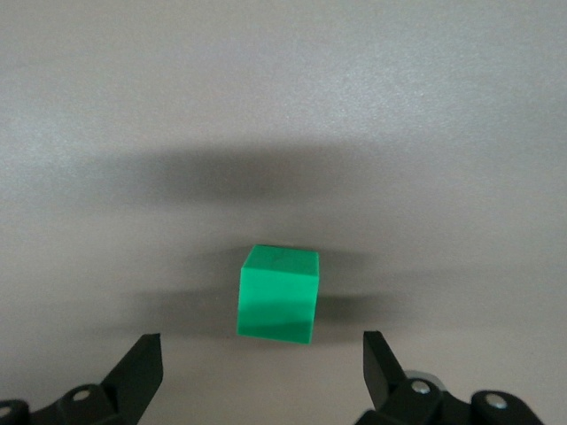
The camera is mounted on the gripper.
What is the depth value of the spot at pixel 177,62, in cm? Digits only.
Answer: 16.6
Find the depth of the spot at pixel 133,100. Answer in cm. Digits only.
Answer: 17.2
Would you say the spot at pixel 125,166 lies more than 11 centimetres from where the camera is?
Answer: Yes.
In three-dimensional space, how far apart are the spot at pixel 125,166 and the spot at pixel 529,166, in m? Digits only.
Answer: 0.204
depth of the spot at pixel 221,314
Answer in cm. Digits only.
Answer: 19.7
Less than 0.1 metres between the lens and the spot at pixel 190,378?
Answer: No.
